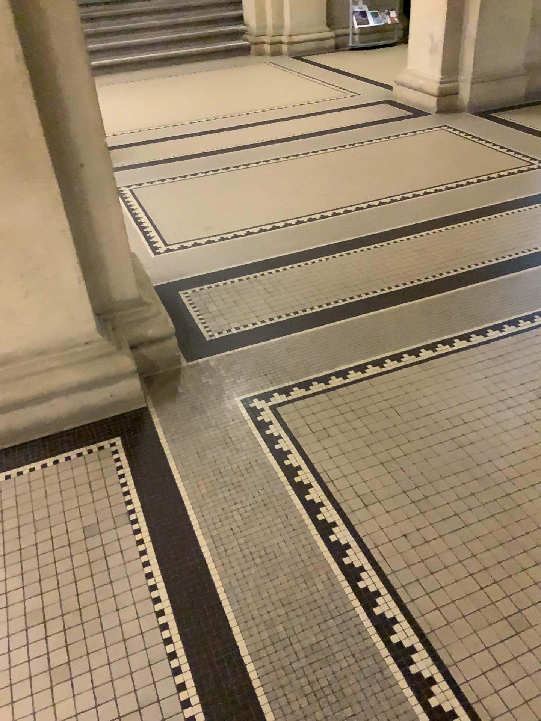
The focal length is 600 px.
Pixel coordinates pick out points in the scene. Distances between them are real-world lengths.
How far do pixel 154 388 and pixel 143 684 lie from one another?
1.13 meters

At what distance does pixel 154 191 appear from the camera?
4113 millimetres

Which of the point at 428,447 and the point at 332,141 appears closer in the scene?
the point at 428,447

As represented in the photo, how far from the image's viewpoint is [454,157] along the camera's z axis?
14.2ft

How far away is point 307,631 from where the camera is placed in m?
1.46

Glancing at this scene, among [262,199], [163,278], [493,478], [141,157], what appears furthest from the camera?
[141,157]

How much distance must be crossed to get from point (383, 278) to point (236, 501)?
1.53 metres

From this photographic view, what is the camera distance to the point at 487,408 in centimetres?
208

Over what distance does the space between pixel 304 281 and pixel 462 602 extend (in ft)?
5.84

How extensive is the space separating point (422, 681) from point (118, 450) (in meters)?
1.17

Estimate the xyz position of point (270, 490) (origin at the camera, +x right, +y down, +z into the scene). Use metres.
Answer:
(0.00, 0.42, 1.84)

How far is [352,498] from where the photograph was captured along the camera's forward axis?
5.88 feet

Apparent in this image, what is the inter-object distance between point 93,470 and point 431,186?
115 inches

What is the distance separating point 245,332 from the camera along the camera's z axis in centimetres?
260

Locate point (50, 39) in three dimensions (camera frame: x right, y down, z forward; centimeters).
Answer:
(-64, -92, 176)

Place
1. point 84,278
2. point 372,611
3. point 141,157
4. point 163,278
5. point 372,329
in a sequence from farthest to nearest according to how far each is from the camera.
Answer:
1. point 141,157
2. point 163,278
3. point 372,329
4. point 84,278
5. point 372,611

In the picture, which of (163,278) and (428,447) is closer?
(428,447)

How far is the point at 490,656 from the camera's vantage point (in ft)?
4.54

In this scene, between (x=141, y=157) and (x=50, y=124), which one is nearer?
(x=50, y=124)

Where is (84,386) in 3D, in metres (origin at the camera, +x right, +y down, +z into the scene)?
(-0.65, 0.12, 2.11)

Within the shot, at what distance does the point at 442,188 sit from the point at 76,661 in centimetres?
339

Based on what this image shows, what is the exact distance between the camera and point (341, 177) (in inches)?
163

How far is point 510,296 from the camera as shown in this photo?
8.85 ft
